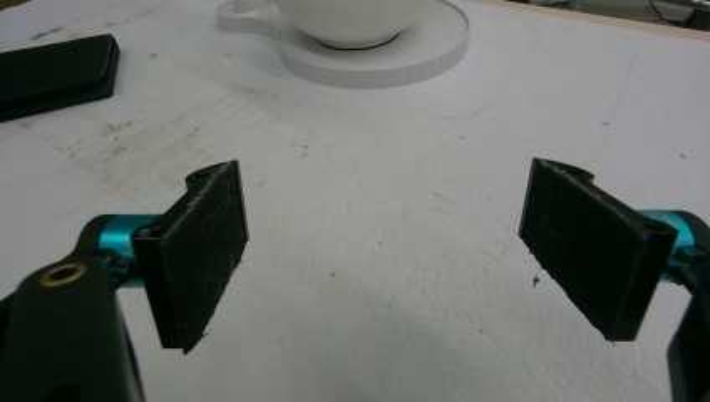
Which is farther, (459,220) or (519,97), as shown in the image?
(519,97)

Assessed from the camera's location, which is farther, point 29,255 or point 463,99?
point 463,99

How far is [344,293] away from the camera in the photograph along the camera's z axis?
6.12 inches

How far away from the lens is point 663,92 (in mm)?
245

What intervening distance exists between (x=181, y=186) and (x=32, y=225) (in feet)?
0.263

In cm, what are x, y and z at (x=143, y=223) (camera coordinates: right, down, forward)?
(-4.6, 0.5, 8.0)

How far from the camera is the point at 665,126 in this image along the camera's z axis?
22.1 centimetres

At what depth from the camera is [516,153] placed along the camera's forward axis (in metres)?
0.212

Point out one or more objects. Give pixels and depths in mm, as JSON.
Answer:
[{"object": "bowl", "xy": [349, 17], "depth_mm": 253}, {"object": "case", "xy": [54, 76], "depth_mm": 287}]

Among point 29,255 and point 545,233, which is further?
point 29,255

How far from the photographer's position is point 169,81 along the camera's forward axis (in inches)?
11.86

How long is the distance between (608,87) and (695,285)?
0.238m

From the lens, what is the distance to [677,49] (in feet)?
0.934

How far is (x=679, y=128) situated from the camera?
0.219 metres

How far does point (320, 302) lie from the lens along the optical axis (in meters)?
0.154

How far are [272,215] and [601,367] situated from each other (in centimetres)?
15.3

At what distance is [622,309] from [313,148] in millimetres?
179

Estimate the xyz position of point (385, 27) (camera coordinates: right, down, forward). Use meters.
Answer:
(0.024, -0.128, 0.266)
